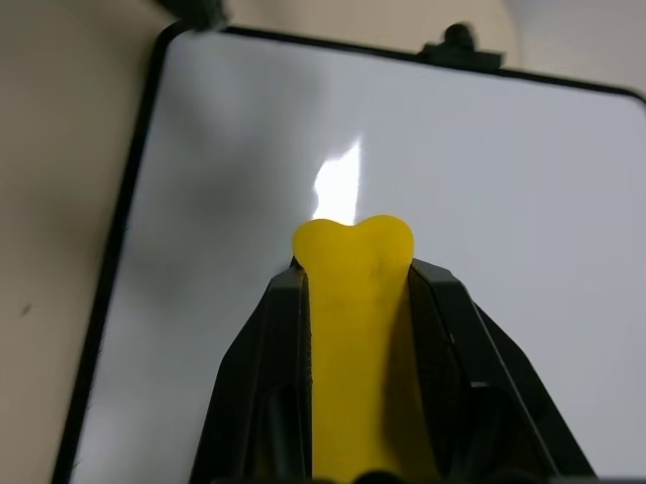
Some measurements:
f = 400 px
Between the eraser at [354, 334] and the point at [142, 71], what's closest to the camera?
eraser at [354, 334]

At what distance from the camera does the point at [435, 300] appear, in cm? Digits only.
7.8

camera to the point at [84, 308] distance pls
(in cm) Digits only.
11.3

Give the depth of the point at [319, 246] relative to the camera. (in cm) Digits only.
9.8

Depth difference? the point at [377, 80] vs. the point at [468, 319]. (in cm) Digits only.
7.4

